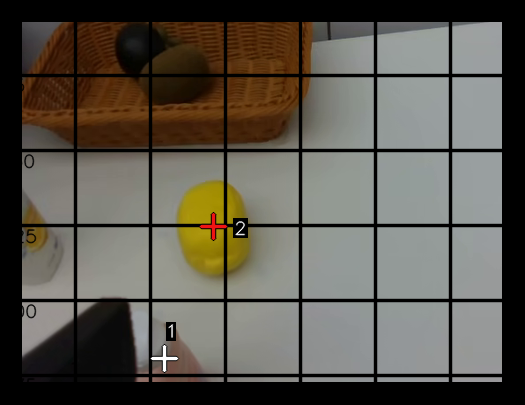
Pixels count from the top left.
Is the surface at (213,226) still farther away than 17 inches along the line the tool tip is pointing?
No.
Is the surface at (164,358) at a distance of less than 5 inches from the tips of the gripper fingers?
No.
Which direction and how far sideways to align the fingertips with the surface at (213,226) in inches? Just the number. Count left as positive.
2.6
